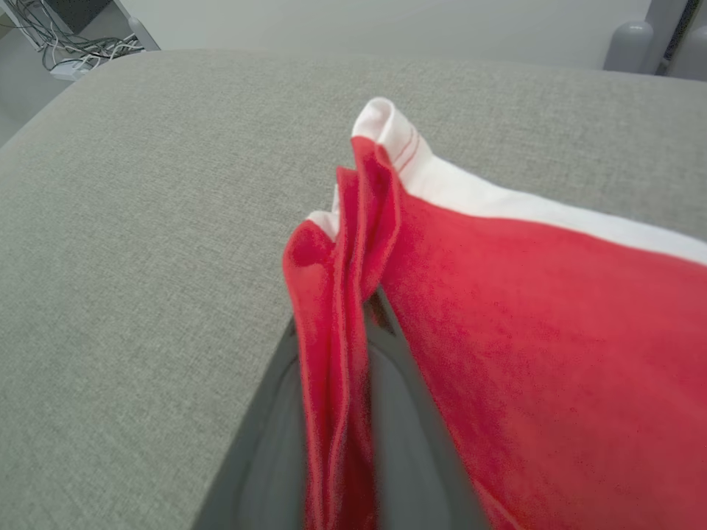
dist the point at (124, 143) to the point at (127, 221)? Give it in cm. Format: JSON
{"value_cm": 9.4}
What depth would a depth sensor at the camera report for the point at (124, 143)? Give it in cm. Format: JSON
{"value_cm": 27.9}
So how far is the point at (187, 221) from the point at (494, 140)? Give it in cm. Format: JSON
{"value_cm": 18.1}
How far is the point at (289, 222) from the point at (88, 493)? Give it in cm. Format: JSON
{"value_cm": 15.2}
Compare the depth of the point at (127, 221) and the point at (88, 493). Which is farther? Format: JSON
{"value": "point at (127, 221)"}
i need the depth for the point at (494, 140)
Give it in cm. Format: JSON
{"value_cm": 19.7}
